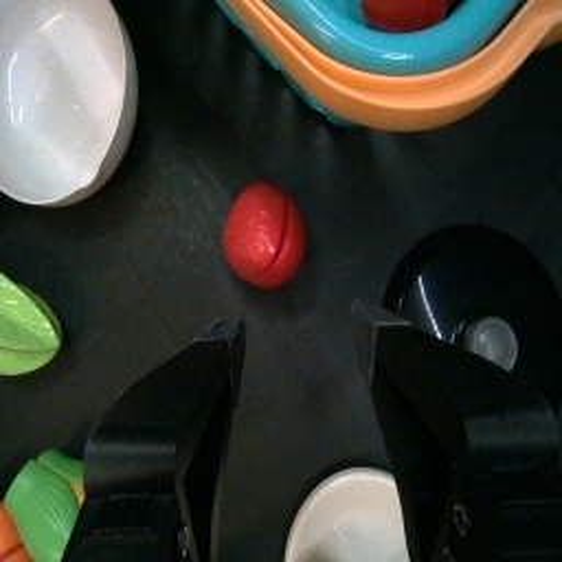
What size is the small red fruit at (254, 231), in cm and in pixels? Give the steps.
Real size ≈ 5.1 cm
Edge pixels: (226, 217), (305, 256)
Size in pixels = sqrt((305 - 226)^2 + (256 - 217)^2) = 88 px
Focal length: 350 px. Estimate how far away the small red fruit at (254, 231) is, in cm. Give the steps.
Depth = focal length * real size / size in pixels = 350 * 5.1 / 88 = 20.3 cm
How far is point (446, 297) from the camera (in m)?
0.22
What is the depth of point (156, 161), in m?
0.25
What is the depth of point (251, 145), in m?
0.25
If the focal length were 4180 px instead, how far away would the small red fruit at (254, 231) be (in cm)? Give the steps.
Depth = focal length * real size / size in pixels = 4180 * 5.1 / 88 = 242.2 cm
